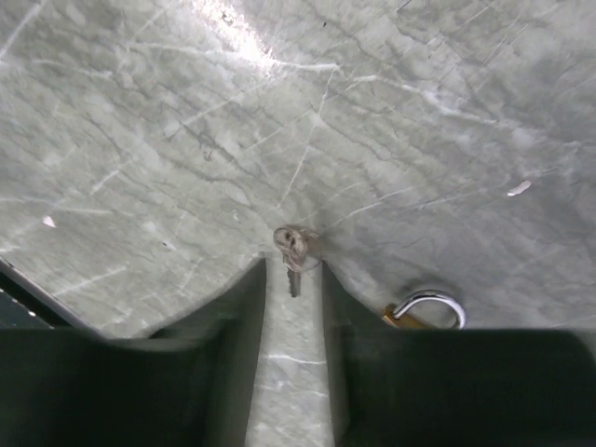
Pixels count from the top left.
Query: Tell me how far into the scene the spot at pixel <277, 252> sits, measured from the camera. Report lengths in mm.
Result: about 189 millimetres
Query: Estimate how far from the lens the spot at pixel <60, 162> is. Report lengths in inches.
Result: about 8.0 inches
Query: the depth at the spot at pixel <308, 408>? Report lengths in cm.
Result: about 24.7 centimetres
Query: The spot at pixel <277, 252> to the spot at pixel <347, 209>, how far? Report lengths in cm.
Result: about 4.7 centimetres
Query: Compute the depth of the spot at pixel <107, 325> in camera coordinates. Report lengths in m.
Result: about 0.272 metres
